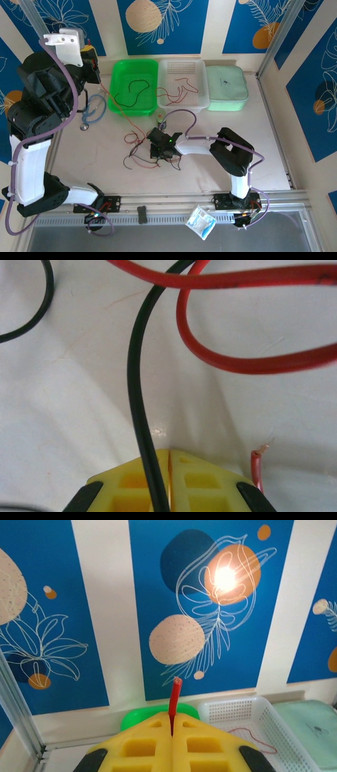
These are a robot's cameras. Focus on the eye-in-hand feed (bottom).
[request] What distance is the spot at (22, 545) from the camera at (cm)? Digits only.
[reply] 46.7
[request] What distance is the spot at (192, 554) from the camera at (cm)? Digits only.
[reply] 53.3
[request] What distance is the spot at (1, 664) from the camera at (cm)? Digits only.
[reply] 57.8
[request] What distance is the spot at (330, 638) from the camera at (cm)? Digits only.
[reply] 72.8
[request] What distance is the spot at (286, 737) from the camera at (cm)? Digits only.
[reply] 64.3
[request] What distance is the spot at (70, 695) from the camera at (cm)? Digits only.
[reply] 68.0
